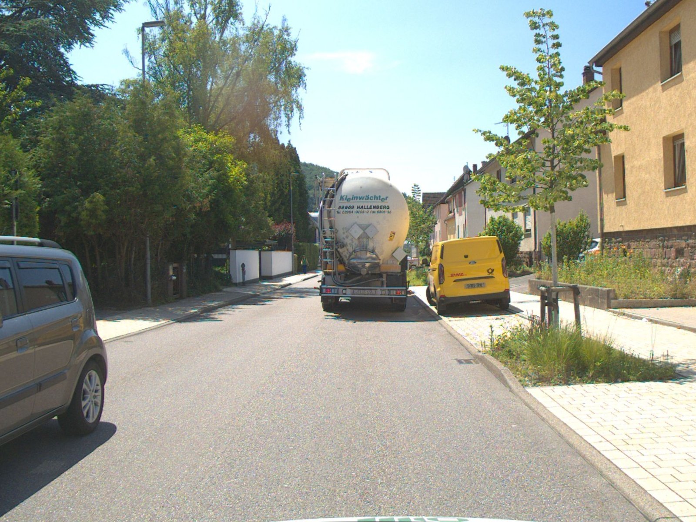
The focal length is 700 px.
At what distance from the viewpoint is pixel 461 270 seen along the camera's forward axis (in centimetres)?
1833

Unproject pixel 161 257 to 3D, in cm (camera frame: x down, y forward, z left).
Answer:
(-11, 2327, 610)

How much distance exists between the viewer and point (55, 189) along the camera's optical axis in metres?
19.4

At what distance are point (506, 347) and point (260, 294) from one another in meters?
20.8

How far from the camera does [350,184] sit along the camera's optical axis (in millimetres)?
18543

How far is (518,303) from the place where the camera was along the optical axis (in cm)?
2018

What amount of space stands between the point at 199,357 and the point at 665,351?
6.91 meters

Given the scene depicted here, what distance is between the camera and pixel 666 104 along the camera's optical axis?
19.0m

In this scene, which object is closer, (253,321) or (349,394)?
(349,394)

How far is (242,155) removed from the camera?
98.7ft

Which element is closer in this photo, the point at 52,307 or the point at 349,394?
the point at 52,307

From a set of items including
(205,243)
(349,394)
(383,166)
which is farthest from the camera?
(205,243)

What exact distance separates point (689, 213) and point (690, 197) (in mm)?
382

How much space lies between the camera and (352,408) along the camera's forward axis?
726 cm

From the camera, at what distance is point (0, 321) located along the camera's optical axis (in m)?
4.82

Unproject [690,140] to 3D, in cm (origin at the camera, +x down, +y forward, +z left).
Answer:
(-293, 1759, -874)

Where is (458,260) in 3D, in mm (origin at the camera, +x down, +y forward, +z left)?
(-2, 18390, -2903)

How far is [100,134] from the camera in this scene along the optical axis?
64.4ft

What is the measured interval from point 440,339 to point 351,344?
1.86 m

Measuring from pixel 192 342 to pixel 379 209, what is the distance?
7.01 meters

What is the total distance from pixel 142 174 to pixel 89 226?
6.44 feet

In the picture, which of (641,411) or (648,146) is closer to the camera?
(641,411)

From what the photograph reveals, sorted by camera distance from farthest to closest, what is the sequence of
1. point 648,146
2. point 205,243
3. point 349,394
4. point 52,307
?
1. point 205,243
2. point 648,146
3. point 349,394
4. point 52,307
